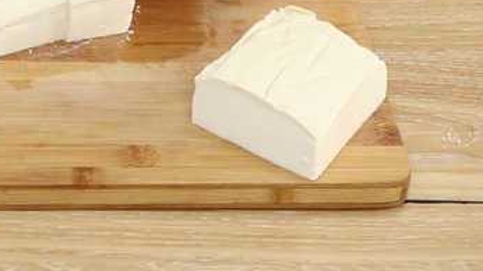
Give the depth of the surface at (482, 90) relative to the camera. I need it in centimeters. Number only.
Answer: 114.8
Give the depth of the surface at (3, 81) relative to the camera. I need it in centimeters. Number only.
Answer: 113.0
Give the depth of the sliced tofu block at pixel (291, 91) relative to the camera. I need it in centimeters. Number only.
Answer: 107.6
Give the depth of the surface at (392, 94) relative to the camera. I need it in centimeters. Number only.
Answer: 114.3
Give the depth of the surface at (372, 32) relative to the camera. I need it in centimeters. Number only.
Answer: 119.4
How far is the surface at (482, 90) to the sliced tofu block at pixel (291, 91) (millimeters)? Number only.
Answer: 136
